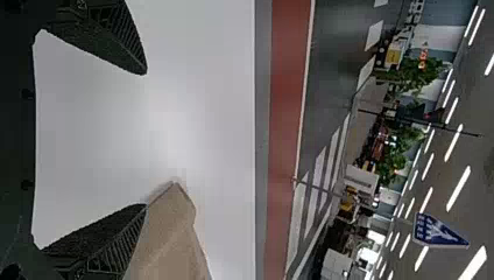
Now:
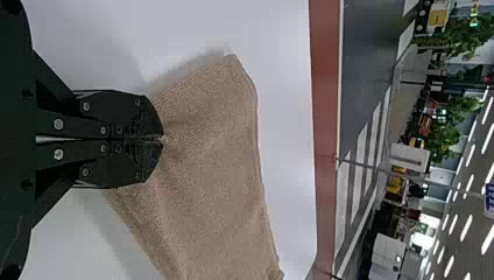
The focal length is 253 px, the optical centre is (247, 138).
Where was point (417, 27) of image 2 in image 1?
[377, 62]
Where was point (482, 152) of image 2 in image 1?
[423, 178]
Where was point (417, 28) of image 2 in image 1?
[377, 63]
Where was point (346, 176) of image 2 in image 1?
[302, 195]
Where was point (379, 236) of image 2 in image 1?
[329, 251]
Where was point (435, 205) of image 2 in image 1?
[382, 223]
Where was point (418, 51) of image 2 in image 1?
[376, 83]
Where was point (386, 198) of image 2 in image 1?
[338, 216]
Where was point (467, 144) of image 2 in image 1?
[412, 169]
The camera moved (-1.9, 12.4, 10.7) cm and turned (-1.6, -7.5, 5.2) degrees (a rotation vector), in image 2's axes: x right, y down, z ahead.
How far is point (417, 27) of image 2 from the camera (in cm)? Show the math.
Same point in image 1: (377, 62)
Lens distortion: small
Without the rotation = (377, 62) rotated by (1.6, 7.5, -5.2) degrees = (415, 34)
Parallax in y = 34 - 27 = 7 px, too small to triangulate
Estimated depth ≈ 714.8 cm
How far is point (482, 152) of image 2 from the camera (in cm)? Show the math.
Same point in image 1: (423, 178)
Lens distortion: small
Without the rotation = (423, 178) rotated by (1.6, 7.5, -5.2) degrees = (480, 155)
Parallax in y = 155 - 152 = 3 px, too small to triangulate
Estimated depth ≈ 862.6 cm
